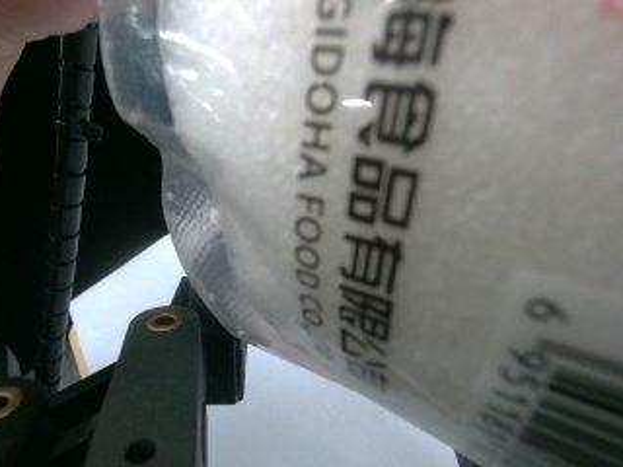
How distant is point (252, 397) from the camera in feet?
0.829

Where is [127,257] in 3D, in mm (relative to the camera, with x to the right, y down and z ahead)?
(-181, 24, 401)

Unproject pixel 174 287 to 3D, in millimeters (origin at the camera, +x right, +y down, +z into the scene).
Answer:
(-114, 44, 342)

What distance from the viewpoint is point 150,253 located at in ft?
1.253

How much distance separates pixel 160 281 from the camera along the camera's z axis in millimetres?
353

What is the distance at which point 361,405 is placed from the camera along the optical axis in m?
0.230

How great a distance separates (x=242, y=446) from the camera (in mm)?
233

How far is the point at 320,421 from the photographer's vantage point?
0.231 m

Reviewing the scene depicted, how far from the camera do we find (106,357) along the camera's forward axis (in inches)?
12.25

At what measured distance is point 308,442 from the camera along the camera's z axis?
0.224 m

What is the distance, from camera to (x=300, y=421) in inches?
9.20

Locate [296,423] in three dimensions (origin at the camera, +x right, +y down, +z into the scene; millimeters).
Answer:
(-9, 105, 234)
